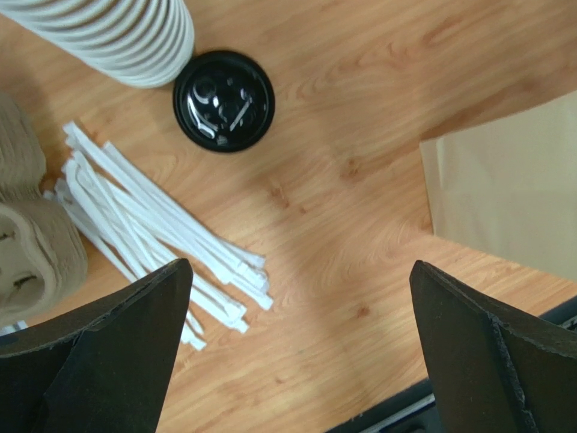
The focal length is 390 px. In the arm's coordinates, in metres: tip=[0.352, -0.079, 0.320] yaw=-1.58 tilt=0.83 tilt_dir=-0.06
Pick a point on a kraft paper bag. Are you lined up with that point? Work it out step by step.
Kraft paper bag: pixel (555, 181)
Spot straight below the gripper: (286, 223)
Error right in the picture ≈ 0.166 m
Error up in the picture ≈ 0.041 m
Picture right, in the arm's axes = (cos(yaw), sin(yaw)) = (cos(-1.58), sin(-1.58)) = (-0.009, -1.000)
Picture up, in the arm's axes = (-sin(yaw), cos(yaw)) = (1.000, -0.009)
Move = error right × picture right + error up × picture up = 0.166 × (-0.009, -1.000) + 0.041 × (1.000, -0.009) = (0.040, -0.166) m
Goal = tip + move = (0.352, -0.079) + (0.040, -0.166) = (0.392, -0.245) m
Distance to move = √(0.040² + (-0.166)²) = 0.171 m
Lined up (within 0.02 m)? 0.171 ≥ 0.02, so no
